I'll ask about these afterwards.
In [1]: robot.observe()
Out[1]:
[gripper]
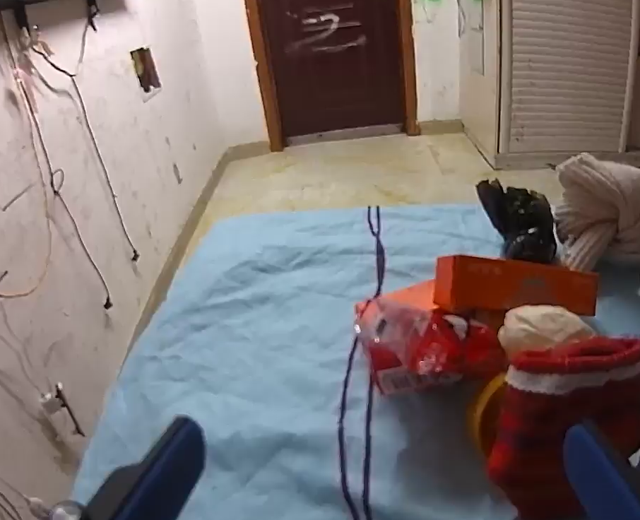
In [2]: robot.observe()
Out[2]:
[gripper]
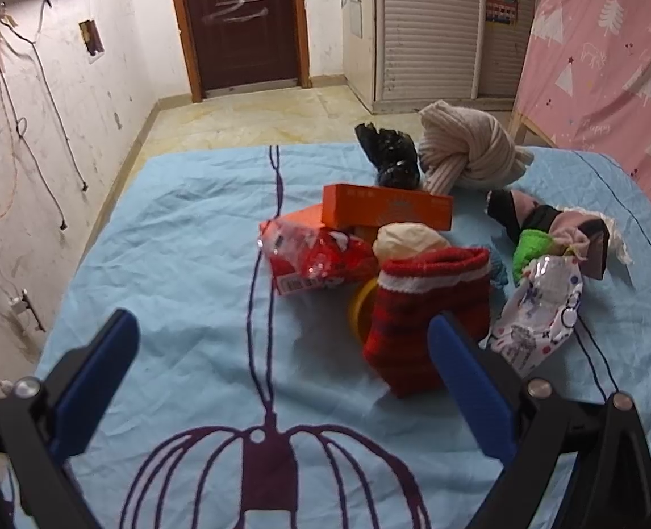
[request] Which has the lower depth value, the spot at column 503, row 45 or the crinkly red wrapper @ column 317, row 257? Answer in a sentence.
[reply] The crinkly red wrapper @ column 317, row 257 is closer.
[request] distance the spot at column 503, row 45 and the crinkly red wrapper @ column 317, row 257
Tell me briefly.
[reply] Roughly 256.2 cm.
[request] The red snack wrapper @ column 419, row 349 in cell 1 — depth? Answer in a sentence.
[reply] That's 16.1 cm.
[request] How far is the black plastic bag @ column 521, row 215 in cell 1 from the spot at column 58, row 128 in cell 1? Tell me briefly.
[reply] Roughly 119.8 cm in a straight line.
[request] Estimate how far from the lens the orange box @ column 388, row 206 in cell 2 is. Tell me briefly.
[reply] Close to 21.2 cm.
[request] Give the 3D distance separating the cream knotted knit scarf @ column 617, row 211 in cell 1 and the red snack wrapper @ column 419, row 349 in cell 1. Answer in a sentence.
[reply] It's about 16.8 cm.
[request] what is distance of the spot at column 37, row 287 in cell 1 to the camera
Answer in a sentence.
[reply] Its depth is about 88.5 cm.
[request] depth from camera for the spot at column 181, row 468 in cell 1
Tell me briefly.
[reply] Looks like 9.6 cm.
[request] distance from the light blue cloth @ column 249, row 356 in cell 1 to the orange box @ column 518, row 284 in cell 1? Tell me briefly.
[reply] Looks like 14.8 cm.
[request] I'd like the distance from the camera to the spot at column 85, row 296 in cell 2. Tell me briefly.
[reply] Depth: 20.2 cm.
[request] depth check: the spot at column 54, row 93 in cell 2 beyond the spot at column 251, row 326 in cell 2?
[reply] yes
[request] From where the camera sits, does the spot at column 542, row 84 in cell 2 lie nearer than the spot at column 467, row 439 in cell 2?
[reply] no
